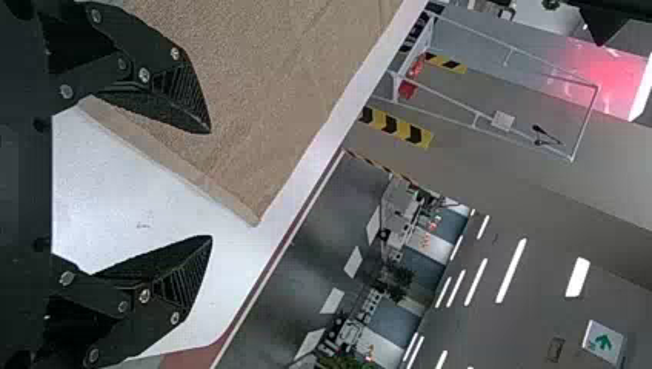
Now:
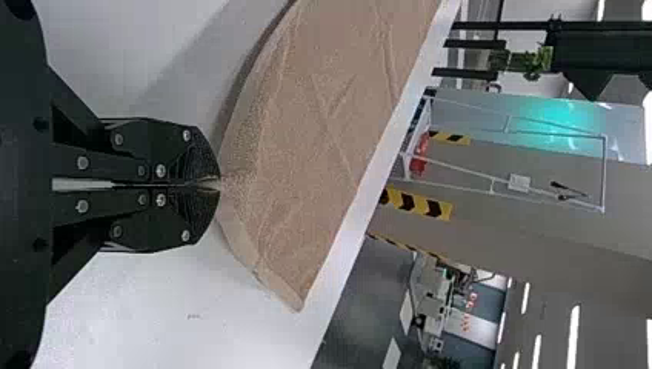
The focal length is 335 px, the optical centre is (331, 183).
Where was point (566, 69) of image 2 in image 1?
[584, 5]
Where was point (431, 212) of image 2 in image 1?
[411, 138]
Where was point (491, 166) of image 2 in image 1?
[480, 100]
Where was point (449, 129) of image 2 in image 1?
[447, 55]
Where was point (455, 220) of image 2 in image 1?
[433, 149]
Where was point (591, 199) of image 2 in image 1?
[564, 147]
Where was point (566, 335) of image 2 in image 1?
[508, 263]
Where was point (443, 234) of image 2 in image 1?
[419, 161]
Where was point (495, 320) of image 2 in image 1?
[453, 241]
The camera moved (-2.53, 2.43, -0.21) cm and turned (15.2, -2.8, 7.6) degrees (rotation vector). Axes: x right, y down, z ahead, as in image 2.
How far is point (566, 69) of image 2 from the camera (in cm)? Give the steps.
In image 1: (584, 5)
Lens distortion: small
With the camera's turn undone = (584, 5) rotated by (-15.2, 2.8, -7.6) degrees = (563, 73)
Parallax in y = 73 - 69 = 4 px, too small to triangulate
Estimated depth ≈ 195.6 cm
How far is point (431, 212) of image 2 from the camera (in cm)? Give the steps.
In image 1: (411, 138)
Lens distortion: small
With the camera's turn undone = (411, 138) rotated by (-15.2, 2.8, -7.6) degrees = (427, 216)
Parallax in x = 427 - 431 = -4 px, too small to triangulate
Estimated depth ≈ 230.1 cm
